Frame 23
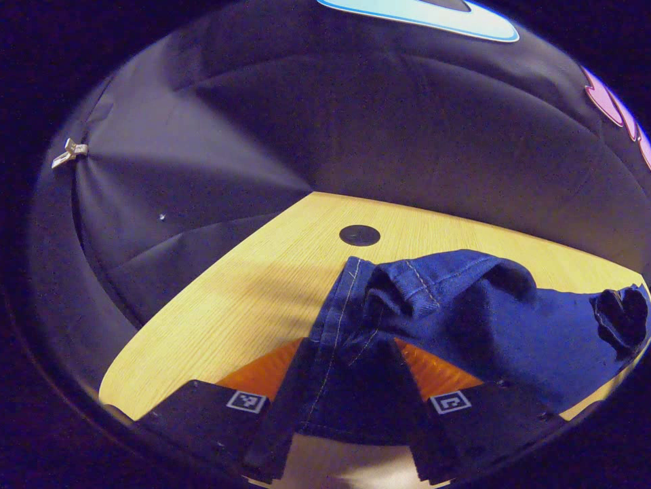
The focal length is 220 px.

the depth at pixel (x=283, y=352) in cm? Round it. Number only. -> 10
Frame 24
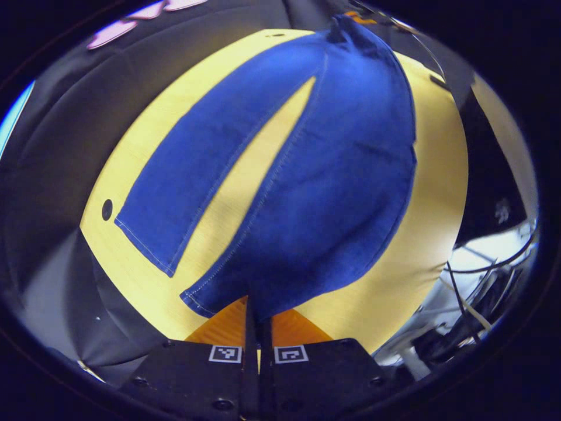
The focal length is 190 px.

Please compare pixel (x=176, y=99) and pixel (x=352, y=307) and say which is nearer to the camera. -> pixel (x=352, y=307)
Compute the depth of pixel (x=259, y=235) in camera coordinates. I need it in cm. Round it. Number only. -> 24
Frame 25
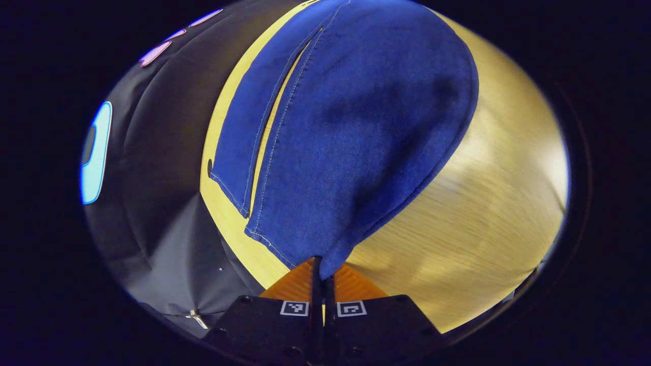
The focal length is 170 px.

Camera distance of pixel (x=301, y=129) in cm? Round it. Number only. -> 15
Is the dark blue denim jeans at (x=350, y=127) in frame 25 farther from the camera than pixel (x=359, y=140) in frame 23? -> no
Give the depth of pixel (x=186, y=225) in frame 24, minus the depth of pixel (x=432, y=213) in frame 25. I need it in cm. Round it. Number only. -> 18
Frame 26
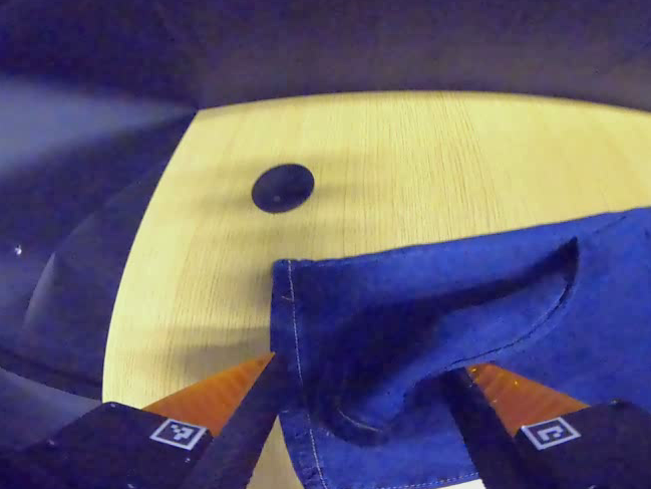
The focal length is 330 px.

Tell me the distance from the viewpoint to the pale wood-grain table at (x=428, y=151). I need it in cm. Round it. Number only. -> 29
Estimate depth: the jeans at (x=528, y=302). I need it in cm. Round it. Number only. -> 19
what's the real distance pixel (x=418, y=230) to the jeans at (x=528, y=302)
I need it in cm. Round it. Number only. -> 11
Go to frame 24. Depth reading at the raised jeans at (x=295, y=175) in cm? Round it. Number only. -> 25
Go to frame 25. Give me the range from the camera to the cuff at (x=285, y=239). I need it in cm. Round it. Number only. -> 17
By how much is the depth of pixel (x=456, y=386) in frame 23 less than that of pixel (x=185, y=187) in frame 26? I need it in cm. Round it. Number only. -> 27
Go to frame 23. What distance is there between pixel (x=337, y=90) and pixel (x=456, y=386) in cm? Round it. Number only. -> 36
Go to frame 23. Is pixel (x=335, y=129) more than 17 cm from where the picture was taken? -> yes
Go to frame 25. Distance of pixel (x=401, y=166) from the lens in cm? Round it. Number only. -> 9
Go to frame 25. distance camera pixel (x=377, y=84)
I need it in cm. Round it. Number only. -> 10
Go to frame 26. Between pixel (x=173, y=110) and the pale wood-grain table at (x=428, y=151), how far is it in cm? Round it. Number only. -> 36
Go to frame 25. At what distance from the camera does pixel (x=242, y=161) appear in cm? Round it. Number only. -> 23
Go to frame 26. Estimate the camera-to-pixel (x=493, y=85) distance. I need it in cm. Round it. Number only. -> 31
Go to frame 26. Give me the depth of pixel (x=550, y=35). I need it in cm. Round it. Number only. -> 20
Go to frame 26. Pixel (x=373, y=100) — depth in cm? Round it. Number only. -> 35
